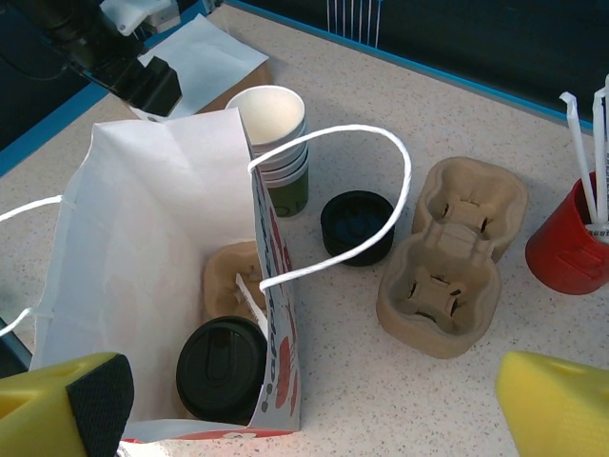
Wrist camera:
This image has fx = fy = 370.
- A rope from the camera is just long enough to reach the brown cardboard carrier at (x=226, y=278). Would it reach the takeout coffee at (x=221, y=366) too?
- yes
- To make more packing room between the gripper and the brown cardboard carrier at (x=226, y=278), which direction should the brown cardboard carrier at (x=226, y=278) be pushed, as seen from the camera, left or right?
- left
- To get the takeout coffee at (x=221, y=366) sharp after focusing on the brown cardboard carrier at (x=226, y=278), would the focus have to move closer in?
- yes
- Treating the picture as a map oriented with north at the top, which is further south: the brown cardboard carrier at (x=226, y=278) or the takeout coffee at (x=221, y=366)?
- the takeout coffee
